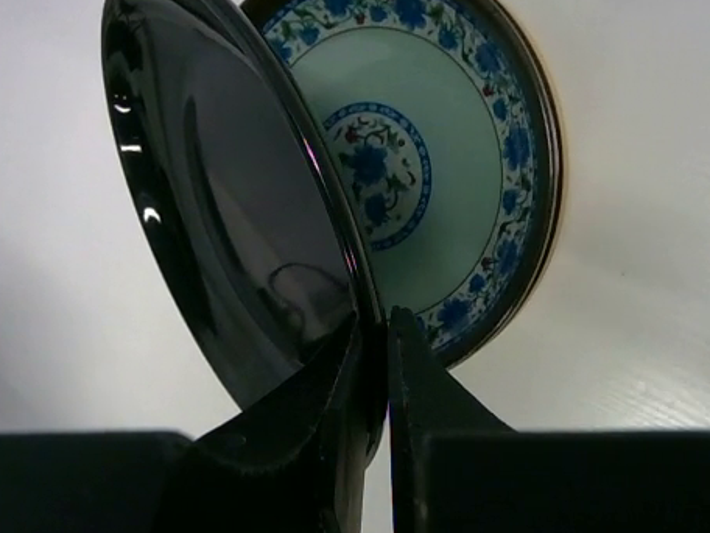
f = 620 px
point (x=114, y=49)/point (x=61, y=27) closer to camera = point (x=114, y=49)
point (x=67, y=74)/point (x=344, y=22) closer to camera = point (x=344, y=22)
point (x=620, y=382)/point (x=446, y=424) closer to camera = point (x=446, y=424)
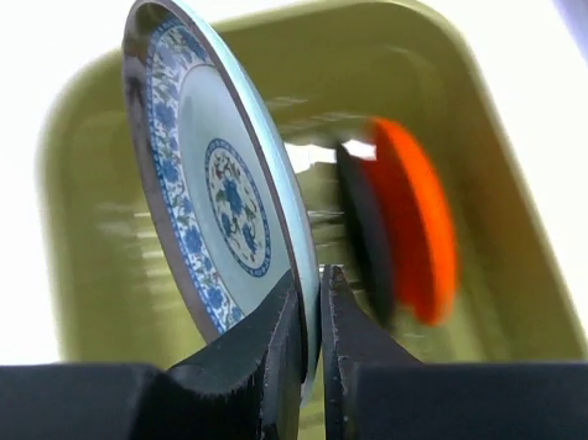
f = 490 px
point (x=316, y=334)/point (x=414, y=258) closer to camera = point (x=316, y=334)
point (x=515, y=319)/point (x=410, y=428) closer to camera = point (x=410, y=428)
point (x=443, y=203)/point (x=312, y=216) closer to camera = point (x=443, y=203)
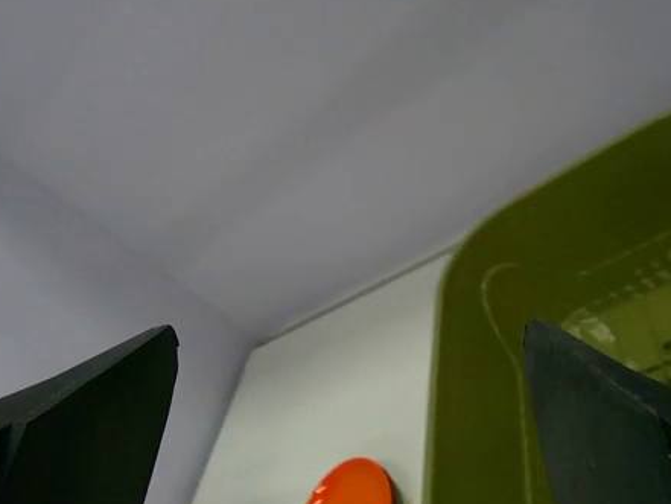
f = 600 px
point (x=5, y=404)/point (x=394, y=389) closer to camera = point (x=5, y=404)
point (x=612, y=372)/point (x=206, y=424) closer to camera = point (x=612, y=372)
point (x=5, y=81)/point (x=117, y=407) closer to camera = point (x=117, y=407)
